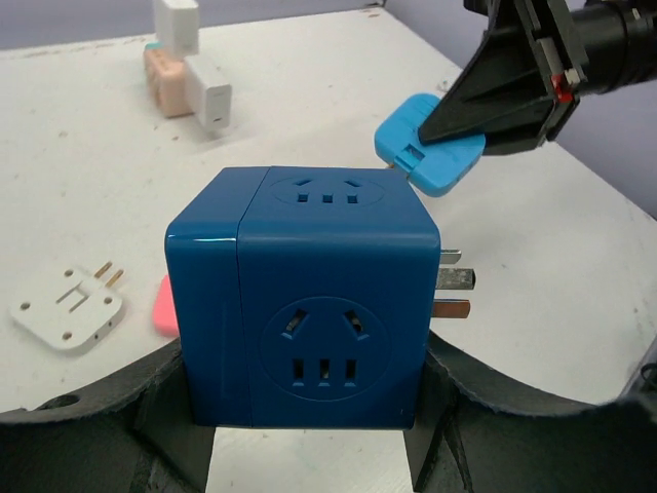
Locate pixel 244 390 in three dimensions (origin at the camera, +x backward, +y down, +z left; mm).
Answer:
(-98, 35, 22)

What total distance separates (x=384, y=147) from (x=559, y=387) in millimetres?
290

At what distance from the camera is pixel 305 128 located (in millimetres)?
508

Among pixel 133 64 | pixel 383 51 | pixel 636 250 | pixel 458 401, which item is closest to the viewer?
pixel 458 401

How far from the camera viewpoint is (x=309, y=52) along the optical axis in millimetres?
624

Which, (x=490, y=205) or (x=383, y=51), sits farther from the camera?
(x=383, y=51)

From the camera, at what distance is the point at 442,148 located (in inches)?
10.32

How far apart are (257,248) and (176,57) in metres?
0.433

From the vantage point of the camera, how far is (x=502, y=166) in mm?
570

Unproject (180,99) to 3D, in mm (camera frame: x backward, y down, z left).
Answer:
(-443, -168, 173)

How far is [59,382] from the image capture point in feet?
0.907

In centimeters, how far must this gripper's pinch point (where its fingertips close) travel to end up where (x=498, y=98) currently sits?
20.0

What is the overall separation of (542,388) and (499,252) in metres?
0.158

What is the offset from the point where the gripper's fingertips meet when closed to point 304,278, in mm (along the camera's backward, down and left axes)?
(63, -18, -2)

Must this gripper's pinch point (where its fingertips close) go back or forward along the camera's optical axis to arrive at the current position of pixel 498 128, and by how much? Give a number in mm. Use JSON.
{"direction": "forward", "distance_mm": 116}

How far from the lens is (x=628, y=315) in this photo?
457mm

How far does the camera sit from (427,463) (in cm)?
9.9

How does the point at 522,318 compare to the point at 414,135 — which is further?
the point at 522,318

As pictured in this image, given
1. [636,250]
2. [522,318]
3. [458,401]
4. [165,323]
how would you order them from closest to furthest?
[458,401]
[165,323]
[522,318]
[636,250]

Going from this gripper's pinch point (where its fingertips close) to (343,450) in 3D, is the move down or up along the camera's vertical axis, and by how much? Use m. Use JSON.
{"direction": "down", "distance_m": 0.125}

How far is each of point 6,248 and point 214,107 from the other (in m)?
0.224

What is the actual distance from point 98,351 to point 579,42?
384 millimetres

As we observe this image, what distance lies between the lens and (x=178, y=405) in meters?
0.093

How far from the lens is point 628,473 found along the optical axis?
0.039m

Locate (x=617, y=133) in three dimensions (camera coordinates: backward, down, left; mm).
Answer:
(-628, -185, -448)

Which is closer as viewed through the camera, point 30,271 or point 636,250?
point 30,271

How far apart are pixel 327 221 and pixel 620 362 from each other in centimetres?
46.0
